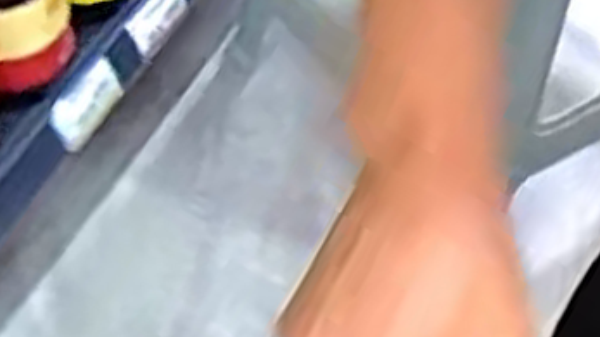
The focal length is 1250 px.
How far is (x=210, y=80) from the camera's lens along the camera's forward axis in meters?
1.226

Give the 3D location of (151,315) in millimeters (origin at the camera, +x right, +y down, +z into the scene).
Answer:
(-125, 124, 1042)

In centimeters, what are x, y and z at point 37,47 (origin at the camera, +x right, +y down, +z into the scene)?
(-20.1, -9.3, 94.2)

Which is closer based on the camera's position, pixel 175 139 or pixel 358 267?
pixel 358 267

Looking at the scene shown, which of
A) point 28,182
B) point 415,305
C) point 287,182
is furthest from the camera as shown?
point 287,182

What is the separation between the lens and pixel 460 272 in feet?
1.238

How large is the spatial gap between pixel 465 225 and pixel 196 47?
88.3 cm

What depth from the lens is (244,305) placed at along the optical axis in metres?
1.053

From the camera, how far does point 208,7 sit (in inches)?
48.94

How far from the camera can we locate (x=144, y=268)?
1078 mm

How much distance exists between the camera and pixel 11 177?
3.086 feet

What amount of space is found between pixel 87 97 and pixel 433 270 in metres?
0.665

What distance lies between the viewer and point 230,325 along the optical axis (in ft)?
3.408

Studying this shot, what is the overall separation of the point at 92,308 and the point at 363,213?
0.683 m

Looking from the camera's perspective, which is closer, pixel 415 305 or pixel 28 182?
pixel 415 305

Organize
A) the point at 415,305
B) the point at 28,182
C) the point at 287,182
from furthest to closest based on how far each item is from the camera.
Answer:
the point at 287,182 > the point at 28,182 > the point at 415,305

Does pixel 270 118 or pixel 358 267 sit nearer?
pixel 358 267

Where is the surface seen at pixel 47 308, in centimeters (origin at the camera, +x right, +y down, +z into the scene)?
(-21.3, 11.9, 104.0)

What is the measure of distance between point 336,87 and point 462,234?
2.666 ft

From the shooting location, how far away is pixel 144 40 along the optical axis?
3.467 ft

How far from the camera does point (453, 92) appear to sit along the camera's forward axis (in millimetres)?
386

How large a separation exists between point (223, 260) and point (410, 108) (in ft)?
2.332

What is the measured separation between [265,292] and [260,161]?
140mm
